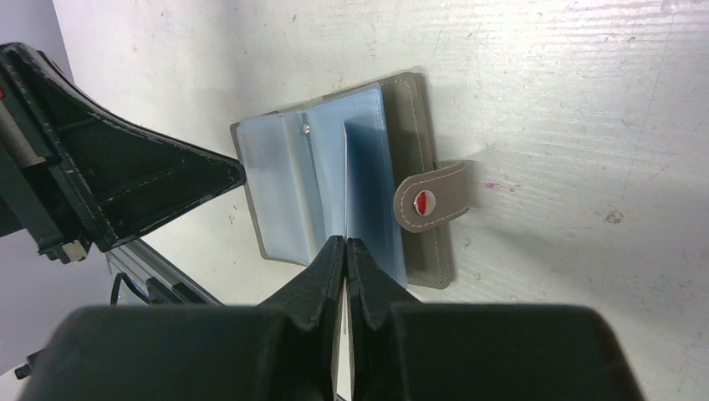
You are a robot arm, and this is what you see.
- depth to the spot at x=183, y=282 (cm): 43.8
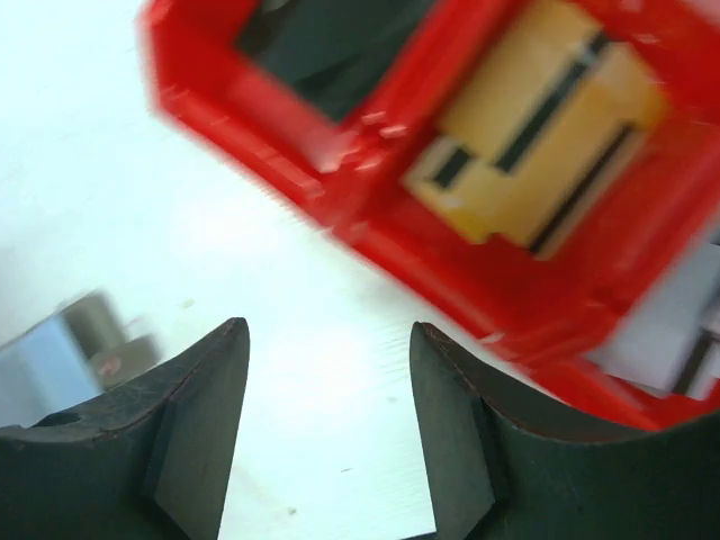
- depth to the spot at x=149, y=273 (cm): 31.6
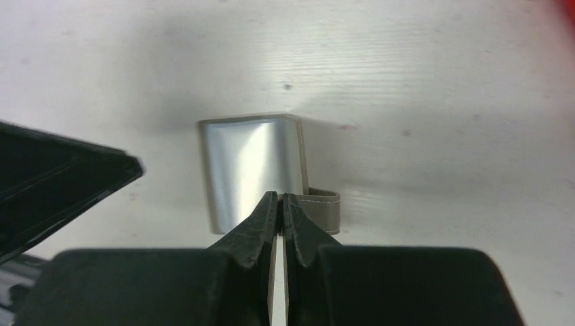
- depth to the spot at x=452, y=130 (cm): 19.7
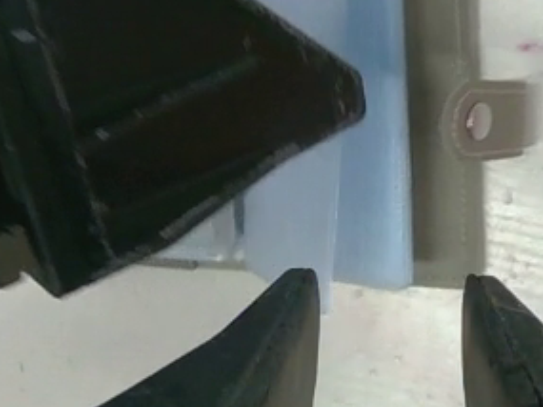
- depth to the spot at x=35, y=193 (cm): 13.7
